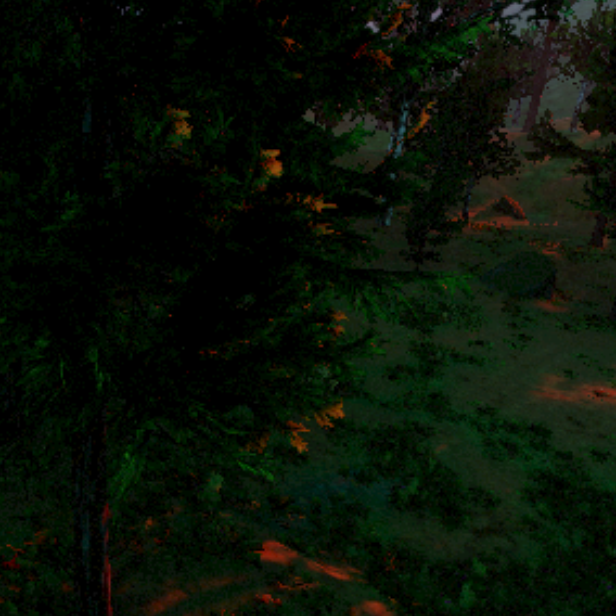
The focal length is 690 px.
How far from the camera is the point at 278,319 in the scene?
4.22 m

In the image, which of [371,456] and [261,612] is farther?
[371,456]

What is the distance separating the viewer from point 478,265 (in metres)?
31.9

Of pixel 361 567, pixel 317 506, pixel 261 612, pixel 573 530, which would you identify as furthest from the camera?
pixel 573 530

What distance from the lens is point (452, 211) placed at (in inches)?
1670

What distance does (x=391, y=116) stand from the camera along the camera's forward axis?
45.9 meters

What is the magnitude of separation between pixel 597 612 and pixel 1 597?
29.0 ft

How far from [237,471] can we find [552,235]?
31706 mm

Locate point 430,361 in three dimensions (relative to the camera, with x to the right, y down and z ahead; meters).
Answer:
(3.40, 1.61, 20.25)

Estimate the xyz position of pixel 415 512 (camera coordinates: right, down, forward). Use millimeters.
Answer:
(1890, 3768, 12637)

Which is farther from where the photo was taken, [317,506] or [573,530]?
[573,530]

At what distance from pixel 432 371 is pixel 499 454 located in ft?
14.4

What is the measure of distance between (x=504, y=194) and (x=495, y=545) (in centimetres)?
3861

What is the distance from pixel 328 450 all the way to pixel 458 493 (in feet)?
8.81

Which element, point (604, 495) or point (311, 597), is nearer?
point (311, 597)

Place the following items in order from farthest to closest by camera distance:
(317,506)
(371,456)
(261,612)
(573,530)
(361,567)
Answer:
(371,456)
(573,530)
(317,506)
(361,567)
(261,612)

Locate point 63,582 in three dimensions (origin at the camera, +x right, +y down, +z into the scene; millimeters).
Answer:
(-3203, 3602, 8590)

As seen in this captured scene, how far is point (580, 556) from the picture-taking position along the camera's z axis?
12363 millimetres

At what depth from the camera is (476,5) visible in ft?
210

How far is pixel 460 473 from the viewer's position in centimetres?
1431

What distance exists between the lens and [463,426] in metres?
16.5

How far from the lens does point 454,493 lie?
44.4 feet

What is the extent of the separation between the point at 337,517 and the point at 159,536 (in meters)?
3.59
